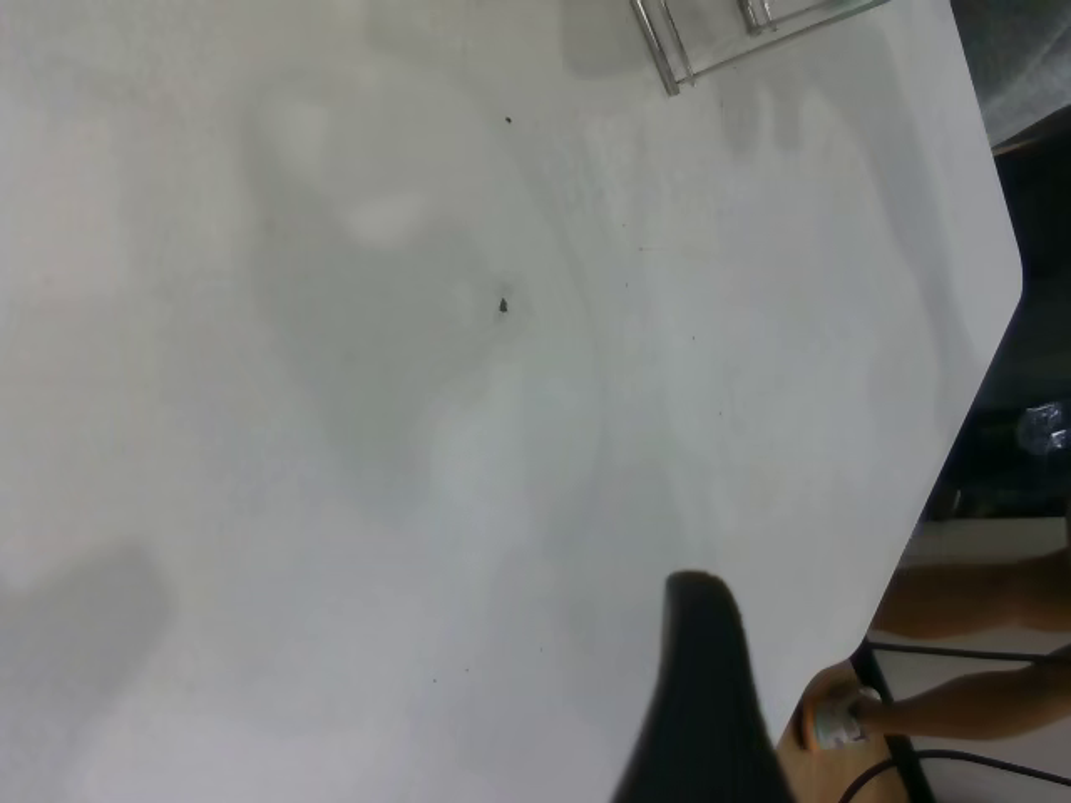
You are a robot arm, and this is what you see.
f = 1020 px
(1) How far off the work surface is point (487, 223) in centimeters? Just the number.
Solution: 0
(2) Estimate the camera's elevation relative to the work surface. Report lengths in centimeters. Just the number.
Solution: 23
